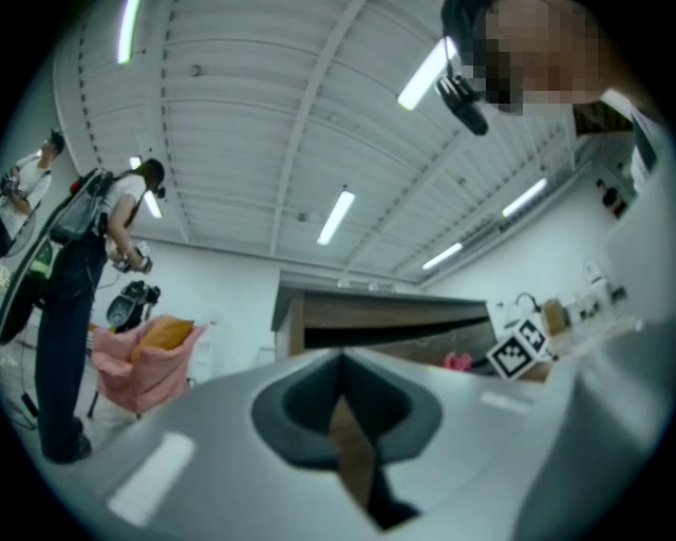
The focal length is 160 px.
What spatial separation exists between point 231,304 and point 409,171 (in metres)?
3.789

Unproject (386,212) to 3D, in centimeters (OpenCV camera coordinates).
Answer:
(85.3, -107.9, 274.4)

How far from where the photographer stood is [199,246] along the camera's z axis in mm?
2758

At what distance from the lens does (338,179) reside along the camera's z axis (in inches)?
83.02

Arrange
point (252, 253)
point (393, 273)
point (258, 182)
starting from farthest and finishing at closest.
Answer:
point (393, 273) → point (252, 253) → point (258, 182)

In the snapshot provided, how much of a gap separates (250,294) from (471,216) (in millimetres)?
4842

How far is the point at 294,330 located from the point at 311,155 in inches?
88.21

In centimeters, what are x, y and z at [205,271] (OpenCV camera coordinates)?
(-270.1, -1.4, 264.4)

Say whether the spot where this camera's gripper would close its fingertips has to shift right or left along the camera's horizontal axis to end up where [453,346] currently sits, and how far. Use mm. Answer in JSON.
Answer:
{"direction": "right", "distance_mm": 276}

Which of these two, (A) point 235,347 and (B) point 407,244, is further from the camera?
(B) point 407,244

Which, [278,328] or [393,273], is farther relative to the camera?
[393,273]

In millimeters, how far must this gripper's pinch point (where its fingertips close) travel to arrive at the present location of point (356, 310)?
149

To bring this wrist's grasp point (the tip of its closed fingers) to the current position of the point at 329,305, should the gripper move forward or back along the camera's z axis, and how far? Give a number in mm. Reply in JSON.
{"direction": "forward", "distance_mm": 131}

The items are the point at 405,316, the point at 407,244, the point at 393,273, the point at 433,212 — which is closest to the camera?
the point at 405,316

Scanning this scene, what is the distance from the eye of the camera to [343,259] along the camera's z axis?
4036 mm

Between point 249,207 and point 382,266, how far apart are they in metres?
3.623

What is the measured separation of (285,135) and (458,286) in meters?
5.430

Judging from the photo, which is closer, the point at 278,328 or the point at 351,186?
the point at 278,328

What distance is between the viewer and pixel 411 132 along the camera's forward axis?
150.5 centimetres

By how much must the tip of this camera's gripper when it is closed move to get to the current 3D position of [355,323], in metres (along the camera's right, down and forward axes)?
(0.017, 0.030, 0.134)

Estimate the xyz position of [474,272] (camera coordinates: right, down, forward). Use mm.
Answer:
(3871, 11, 3738)

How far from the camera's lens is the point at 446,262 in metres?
4.223

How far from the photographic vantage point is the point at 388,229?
3.160m

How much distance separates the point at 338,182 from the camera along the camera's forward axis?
84.87 inches

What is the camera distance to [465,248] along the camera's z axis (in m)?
3.660

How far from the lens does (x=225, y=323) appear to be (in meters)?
2.438

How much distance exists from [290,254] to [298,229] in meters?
0.747
